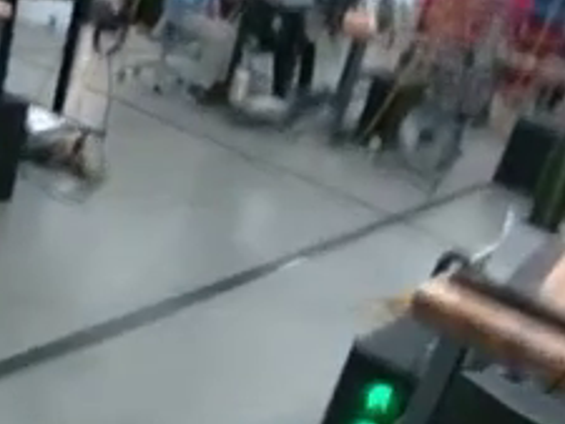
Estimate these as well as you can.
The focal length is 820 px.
What's the z-distance of pixel x=239, y=219 from the camera? Round it. Spell it out.

Four hundred fifty-six centimetres

What's the depth to pixel x=390, y=3? Round it. Spell it out.

Five hundred ninety-eight centimetres

Please tell me the depth of pixel x=227, y=317 as seen from the camera. Round it. Spell it out.

Three hundred thirty-nine centimetres

Depth check: which is nearer the camera, pixel x=551, y=13 or pixel x=74, y=71?

Pixel x=74, y=71

Does pixel x=327, y=242 lie farther from the camera than pixel x=460, y=214? Write 1 for yes and 0 for no.

0

